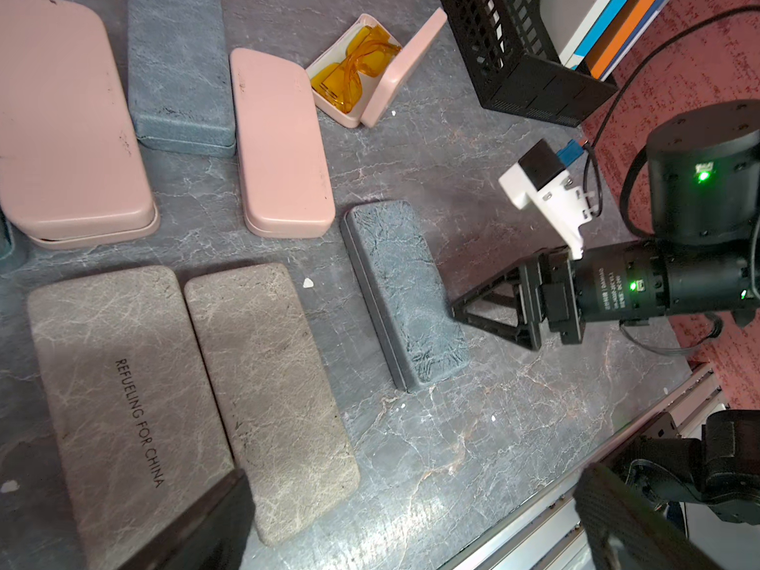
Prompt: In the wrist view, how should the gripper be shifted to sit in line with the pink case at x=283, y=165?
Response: 11.0 cm to the left, then 5.2 cm up

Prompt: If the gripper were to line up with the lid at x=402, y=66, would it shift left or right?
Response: Left

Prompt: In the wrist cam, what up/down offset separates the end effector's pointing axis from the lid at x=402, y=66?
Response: 12.5 cm up

